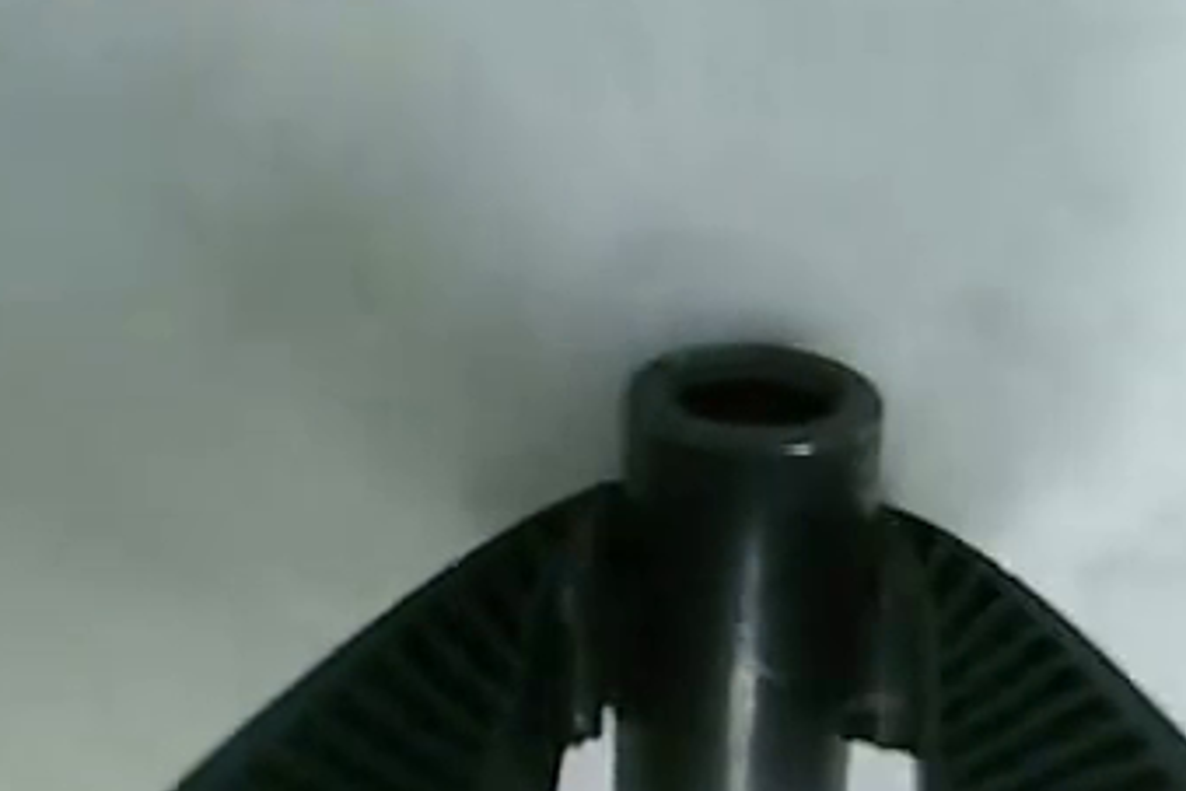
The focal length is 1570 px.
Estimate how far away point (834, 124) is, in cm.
12.6
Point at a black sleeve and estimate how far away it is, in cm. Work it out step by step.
Pixel: (746, 603)
Edges: (579, 610), (928, 610)
Size in the image = 928 - 579 = 349 px
Physical size ~ 2.7 cm
Depth = focal length * physical size / size in the image = 1570 * 2.7 / 349 = 12.1 cm
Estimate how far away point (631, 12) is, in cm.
12.2
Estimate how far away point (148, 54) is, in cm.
12.2
